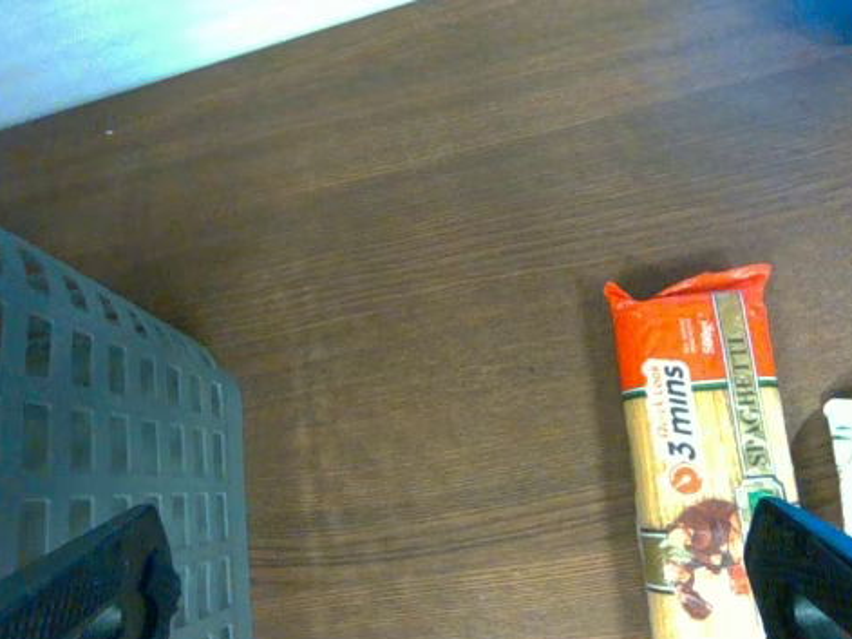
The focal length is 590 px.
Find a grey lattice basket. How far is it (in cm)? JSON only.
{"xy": [64, 408], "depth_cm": 23.1}
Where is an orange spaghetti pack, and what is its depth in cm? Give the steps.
Position in the image: (695, 344)
Edges: (635, 472), (787, 453)
Size in the image = √((787 − 635)² + (472 − 453)²) = 153 px
Actual size ≈ 8.0 cm
Distance from the camera = focal length × actual size / size in the image = 590 × 8.0 / 153 = 30.8 cm
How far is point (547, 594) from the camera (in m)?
0.34
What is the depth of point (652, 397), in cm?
32.7
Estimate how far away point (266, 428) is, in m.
0.41
